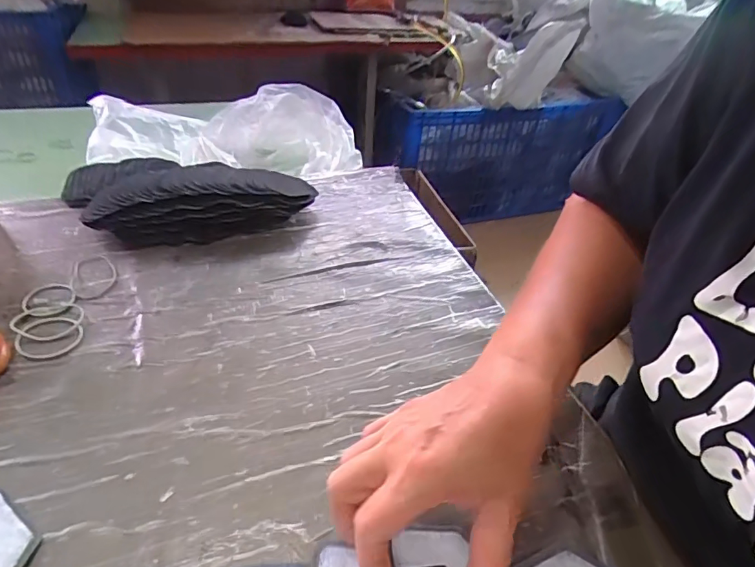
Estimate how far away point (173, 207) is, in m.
0.510
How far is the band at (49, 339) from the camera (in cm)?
38.3
